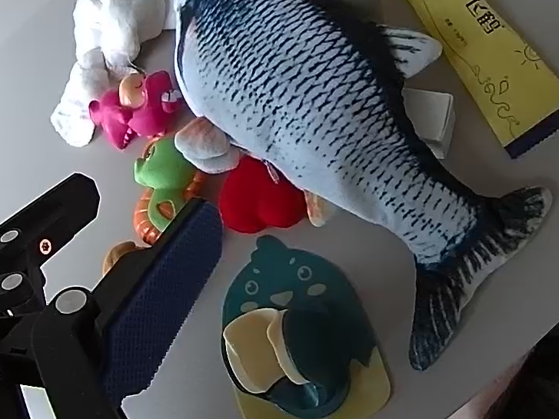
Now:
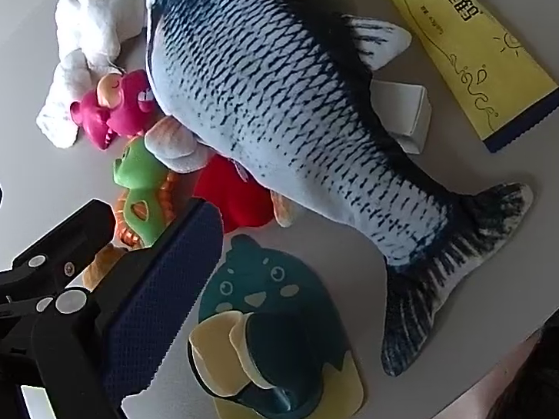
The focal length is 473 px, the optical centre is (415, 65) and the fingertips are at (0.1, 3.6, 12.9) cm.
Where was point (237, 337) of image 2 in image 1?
[274, 334]
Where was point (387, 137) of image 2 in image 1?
[418, 141]
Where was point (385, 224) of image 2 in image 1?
[418, 224]
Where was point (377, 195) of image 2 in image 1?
[411, 196]
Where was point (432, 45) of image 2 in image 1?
[456, 56]
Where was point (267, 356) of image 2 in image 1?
[300, 352]
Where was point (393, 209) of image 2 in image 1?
[426, 209]
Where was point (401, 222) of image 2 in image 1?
[434, 222]
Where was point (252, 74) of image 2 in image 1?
[292, 78]
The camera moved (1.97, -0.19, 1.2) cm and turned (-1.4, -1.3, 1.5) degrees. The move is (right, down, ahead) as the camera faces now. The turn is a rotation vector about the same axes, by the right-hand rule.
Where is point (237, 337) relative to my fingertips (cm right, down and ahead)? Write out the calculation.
Same point in image 1: (274, 334)
Lens distortion: too large to triangulate
Depth by eye ~ 15.1 cm
Right of the camera ~ -6.9 cm
Down from the camera ~ 10.5 cm
Offset = (right, down, depth) - fingertips = (-6.9, 10.5, 15.1) - (0.1, 3.6, 12.9) = (-7.0, 6.9, 2.2) cm
Between the fingers? no
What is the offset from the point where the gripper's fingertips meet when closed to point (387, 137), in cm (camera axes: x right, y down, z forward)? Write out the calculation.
Same point in image 1: (418, 141)
Lens distortion: small
Without the rotation = (418, 141) rotated by (1.4, 1.3, -1.5) degrees = (431, 129)
Shift in x = 431 - 387 = 44 px
Pixels from centre = 431 - 415 = 16 px
Depth = (focal length * move right - pixels from centre * move ahead) / shift = (473 * 1.97 - 16 * 1.2) / 44 = (931.81 - 19.2) / 44 = 912.61 / 44 = 20.7 cm
Right of the camera = (x - centre x) * depth / focal length = (387 - 415) * 20.7 / 473 = -1.2 cm
Down from the camera = (y - centre y) * depth / focal length = (137 - 65) * 20.7 / 473 = 3.2 cm
Offset = (right, down, depth) - fingertips = (-1.2, 3.2, 20.7) - (0.1, 3.6, 12.9) = (-1.3, -0.4, 7.8) cm
Between the fingers? no
